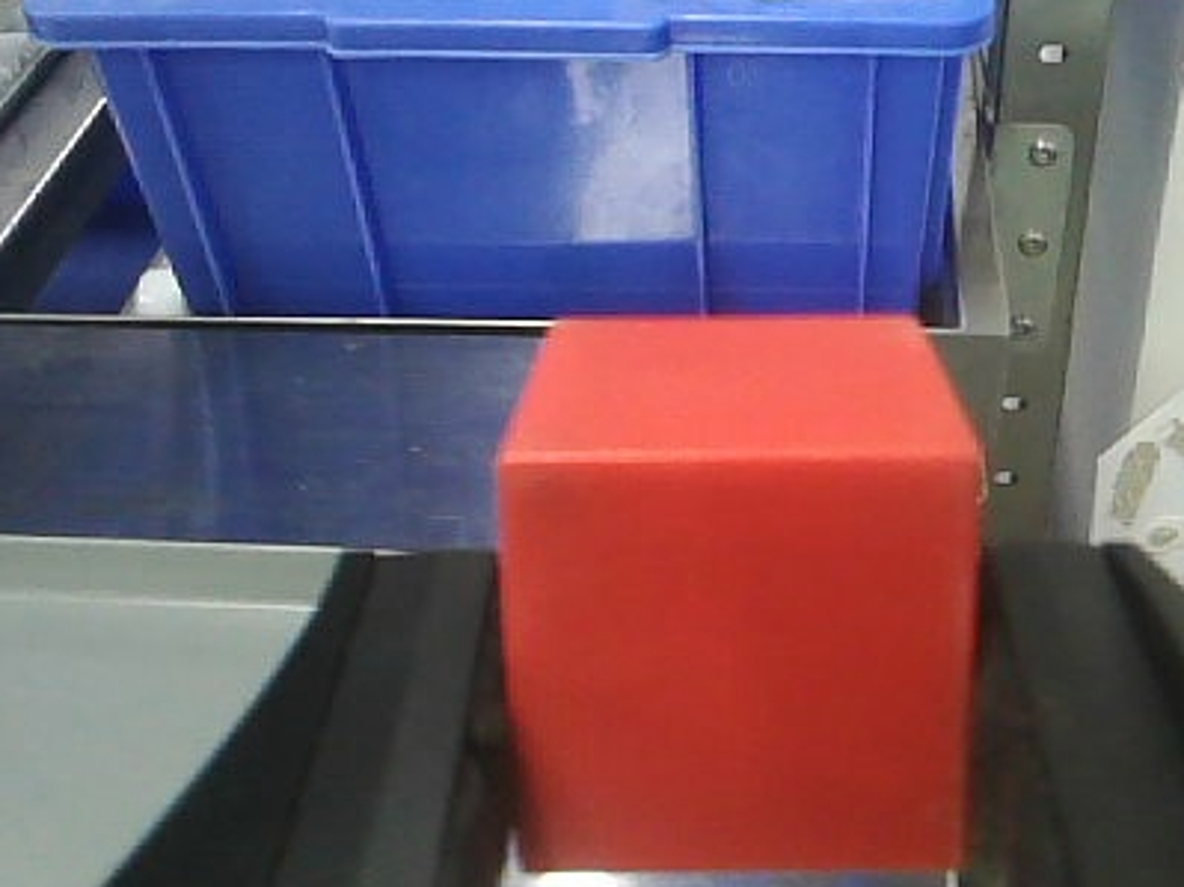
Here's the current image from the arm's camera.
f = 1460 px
1. Find which of the red block and the shelf lies farther from the camera.
The shelf
2. Judging by the image, how wide do you think the red block is, in centimeters? A rough figure will do.
3cm
